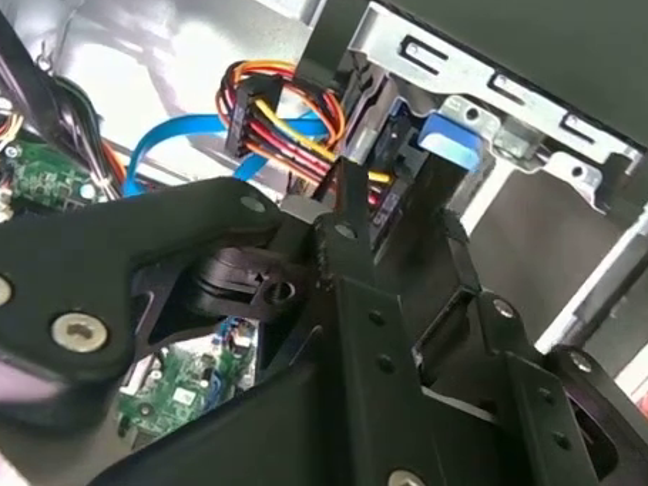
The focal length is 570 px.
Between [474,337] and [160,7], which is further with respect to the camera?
[160,7]

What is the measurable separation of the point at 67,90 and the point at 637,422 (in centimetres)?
23.6

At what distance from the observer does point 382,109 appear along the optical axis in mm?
173

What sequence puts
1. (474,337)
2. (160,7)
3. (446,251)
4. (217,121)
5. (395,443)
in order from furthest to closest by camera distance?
(160,7) → (217,121) → (446,251) → (474,337) → (395,443)

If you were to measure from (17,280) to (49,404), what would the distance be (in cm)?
1.7

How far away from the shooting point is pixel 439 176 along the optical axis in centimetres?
16.5

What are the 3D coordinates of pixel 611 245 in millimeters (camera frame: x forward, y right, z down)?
(162, 85, 1)

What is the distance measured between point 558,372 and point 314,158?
85mm

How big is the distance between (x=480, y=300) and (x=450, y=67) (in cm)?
5.7

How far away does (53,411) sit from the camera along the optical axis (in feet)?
0.221

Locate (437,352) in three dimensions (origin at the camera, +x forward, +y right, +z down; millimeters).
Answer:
(127, 26, 25)

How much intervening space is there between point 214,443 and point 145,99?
0.278 meters

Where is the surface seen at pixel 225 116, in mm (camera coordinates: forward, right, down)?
(175, -30, -39)

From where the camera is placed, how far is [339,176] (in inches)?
5.83

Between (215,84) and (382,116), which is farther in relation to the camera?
(215,84)

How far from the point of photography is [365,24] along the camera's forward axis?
0.434ft

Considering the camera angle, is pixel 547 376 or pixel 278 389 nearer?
pixel 278 389

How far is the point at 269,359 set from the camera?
11.3 centimetres

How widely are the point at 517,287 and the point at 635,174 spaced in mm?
97

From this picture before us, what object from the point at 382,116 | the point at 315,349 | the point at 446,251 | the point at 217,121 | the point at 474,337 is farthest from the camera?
the point at 217,121

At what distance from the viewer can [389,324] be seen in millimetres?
93

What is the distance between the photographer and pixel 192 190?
11.0cm

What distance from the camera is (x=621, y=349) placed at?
16.7 cm
